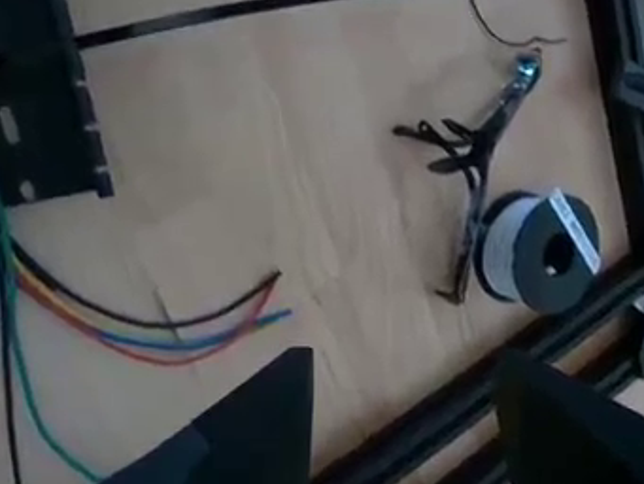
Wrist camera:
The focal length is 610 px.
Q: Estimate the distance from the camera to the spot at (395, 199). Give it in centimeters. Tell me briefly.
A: Maybe 32.5 cm.
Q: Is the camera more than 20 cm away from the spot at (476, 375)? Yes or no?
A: Yes
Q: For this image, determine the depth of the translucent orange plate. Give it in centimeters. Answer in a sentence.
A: No translucent orange plate in view, so I can't say.
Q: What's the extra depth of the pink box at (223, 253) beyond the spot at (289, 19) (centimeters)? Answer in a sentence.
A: No pink box in view, so I can't say.
